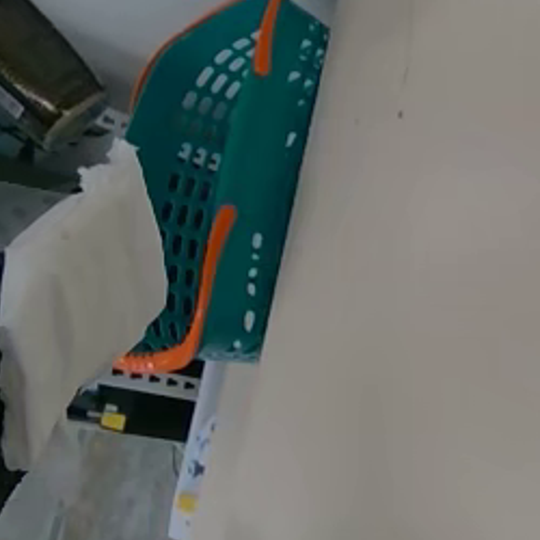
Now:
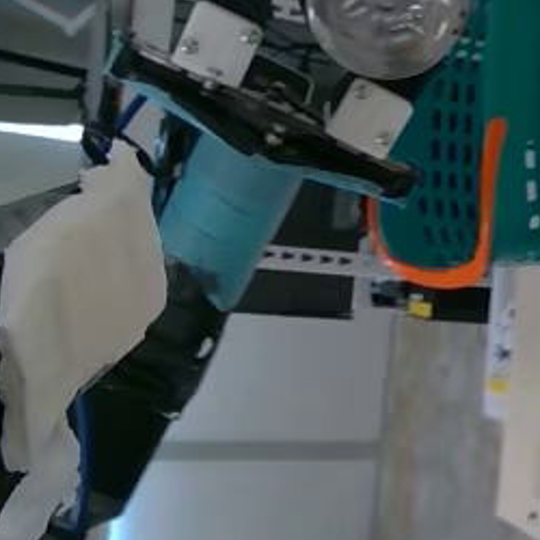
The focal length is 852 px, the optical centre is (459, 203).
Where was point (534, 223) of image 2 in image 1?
[249, 320]
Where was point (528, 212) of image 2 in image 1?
[245, 307]
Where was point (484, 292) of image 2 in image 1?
[188, 407]
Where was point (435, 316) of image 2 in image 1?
[128, 430]
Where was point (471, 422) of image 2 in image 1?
out of view
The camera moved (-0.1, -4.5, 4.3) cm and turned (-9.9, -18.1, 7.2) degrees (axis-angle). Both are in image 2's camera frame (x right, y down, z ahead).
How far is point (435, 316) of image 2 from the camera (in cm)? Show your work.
Match in image 1: (128, 430)
Lens distortion: small
Without the rotation = (128, 430) rotated by (9.9, 18.1, -7.2) degrees = (437, 288)
Shift in y = 288 − 316 = -28 px
Pixels from centre = 288 − 203 = 85 px
Depth = (focal length × move down − pixels from centre × move ahead) / shift = (852 × (-4.5) − 85 × 4.3) / (-28) = (-3834 − 365.5) / (-28) = -4199.5 / (-28) = 150.0 cm
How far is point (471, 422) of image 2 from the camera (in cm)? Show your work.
Match in image 1: out of view, so can't triangulate
Estimated depth ≈ 234.3 cm
